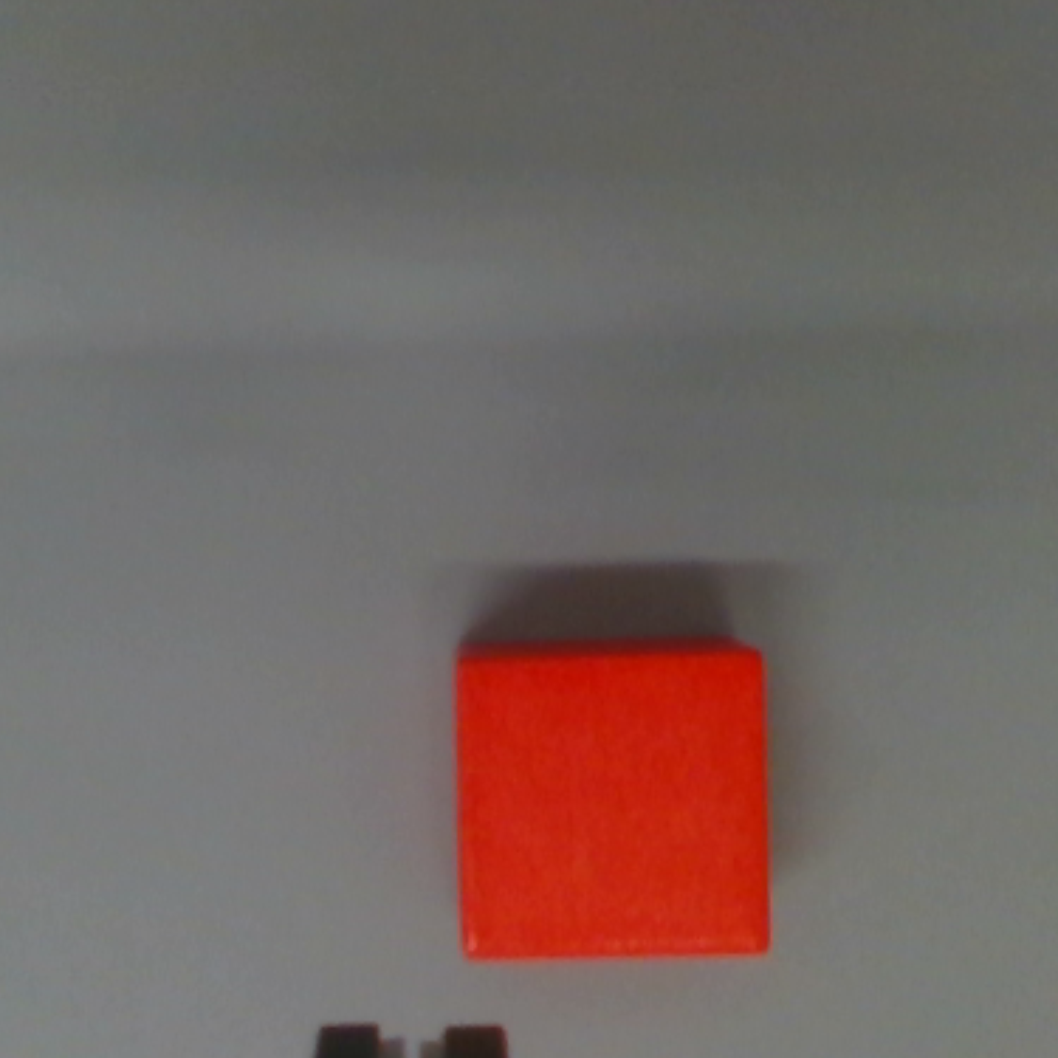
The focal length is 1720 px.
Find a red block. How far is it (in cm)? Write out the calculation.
Location: (610, 763)
Opposite edges: (608, 646), (616, 954)
Size in the image = sqrt((616 - 608)^2 + (954 - 646)^2) = 308 px
True size ≈ 4.4 cm
Depth = focal length * true size / size in the image = 1720 * 4.4 / 308 = 24.6 cm
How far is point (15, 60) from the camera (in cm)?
26.6
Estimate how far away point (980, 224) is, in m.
0.269
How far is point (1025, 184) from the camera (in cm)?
26.9
